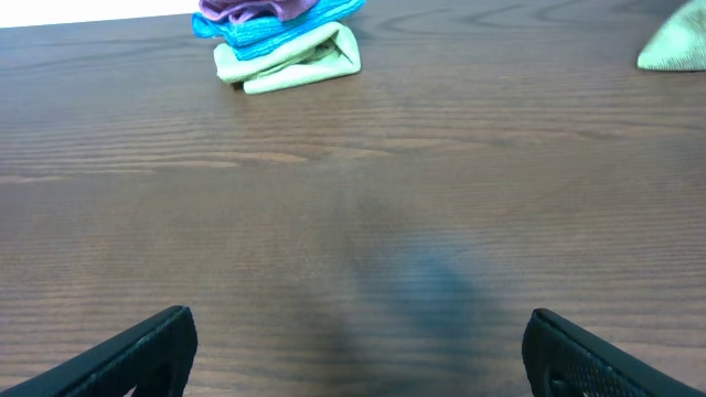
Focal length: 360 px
<question>What would it take, sideways and vertically, for the arm to point at the green terry cloth at pixel x=320, y=56 in meters? Digits only. Count left and down as positive.</question>
<answer>(0.038, -0.040)</answer>
<question>What's the distance from my viewpoint to the green terry cloth at pixel x=320, y=56 in meters? Digits only.</question>
<answer>0.391</answer>
